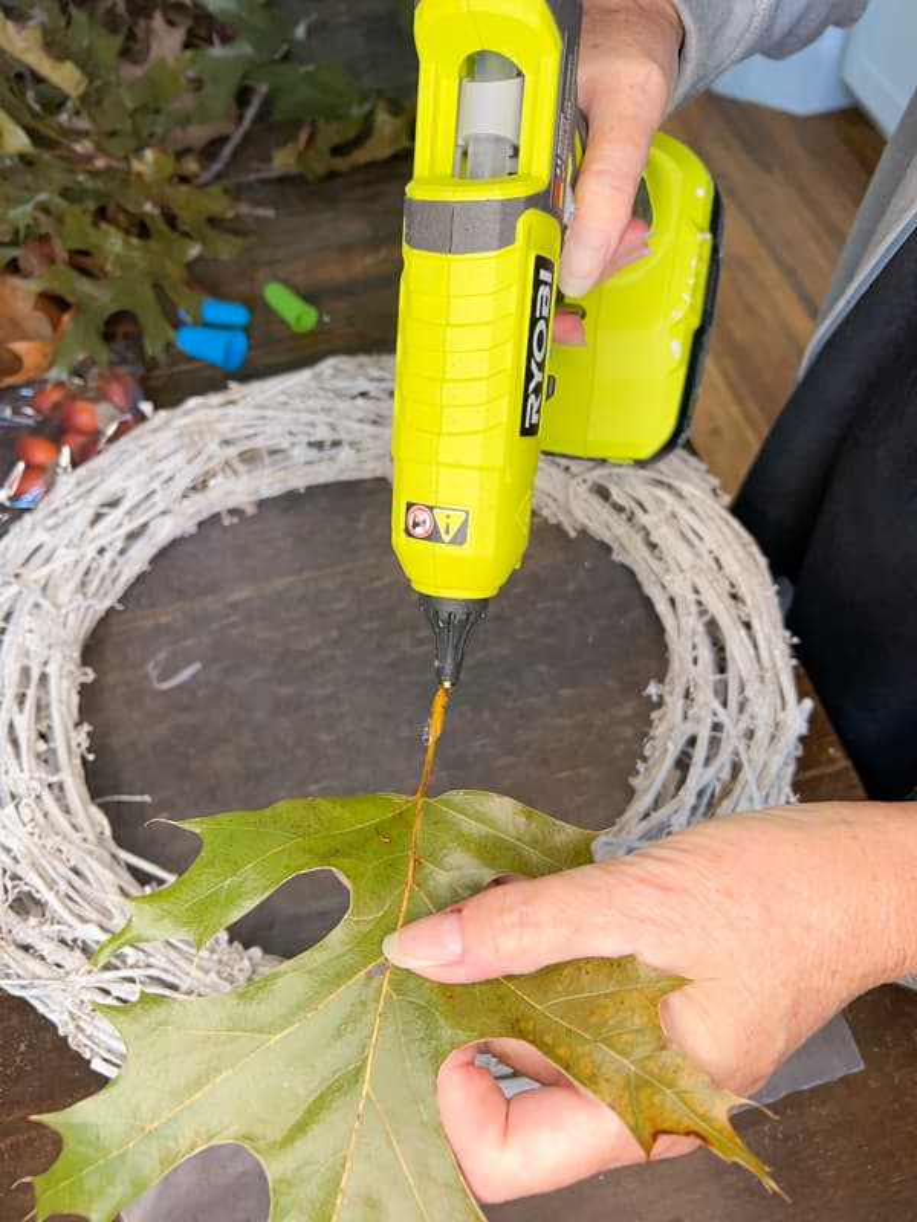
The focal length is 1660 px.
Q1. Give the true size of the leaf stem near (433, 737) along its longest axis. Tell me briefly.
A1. Best guess, 3.4 cm.

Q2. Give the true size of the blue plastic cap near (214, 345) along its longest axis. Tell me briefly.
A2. Best guess, 2.6 cm.

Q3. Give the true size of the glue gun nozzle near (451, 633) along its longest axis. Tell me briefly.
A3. Best guess, 2.4 cm.

